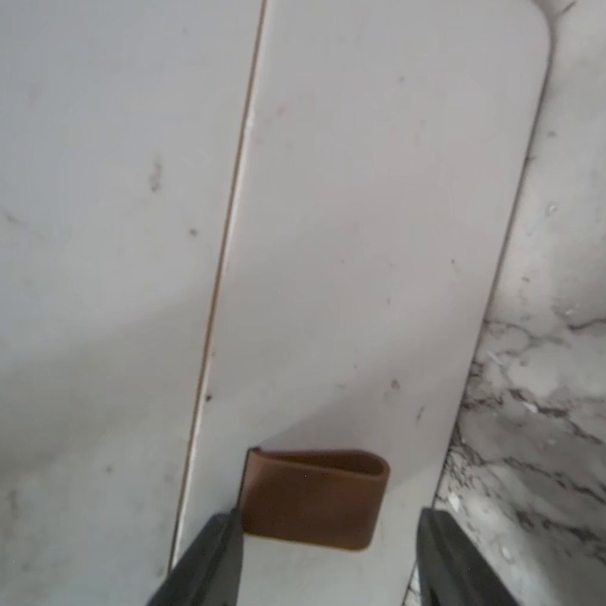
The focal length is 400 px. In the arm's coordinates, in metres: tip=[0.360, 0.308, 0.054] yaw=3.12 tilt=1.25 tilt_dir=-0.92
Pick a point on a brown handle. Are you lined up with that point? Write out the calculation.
Brown handle: pixel (312, 493)
Spot straight below the gripper: (323, 538)
Error right in the image ≈ 0.001 m
Error up in the image ≈ 0.009 m
Image right, in the arm's axes = (cos(yaw), sin(yaw)) = (cos(3.12), sin(3.12)) = (-1.000, 0.022)
Image up, in the arm's axes = (-sin(yaw), cos(yaw)) = (-0.022, -1.000)
Move = error right × image right + error up × image up = 0.001 × (-1.000, 0.022) + 0.009 × (-0.022, -1.000) = (-0.001, -0.009) m
New position = tip + move = (0.360, 0.308) + (-0.001, -0.009) = (0.359, 0.299) m
Length of the move = √((-0.001)² + (-0.009)²) = 0.009 m
Lined up (within 0.02 m)? 0.009 < 0.02, so yes
